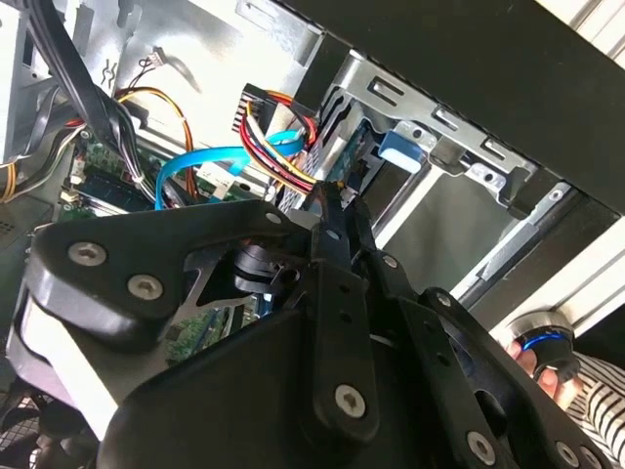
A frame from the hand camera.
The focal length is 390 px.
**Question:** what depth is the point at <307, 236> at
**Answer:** 12.4 centimeters or so.

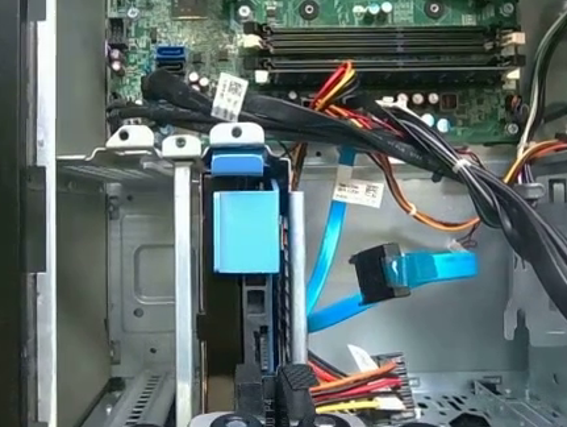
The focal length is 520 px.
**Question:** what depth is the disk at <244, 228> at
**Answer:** 16.8 centimeters or so.

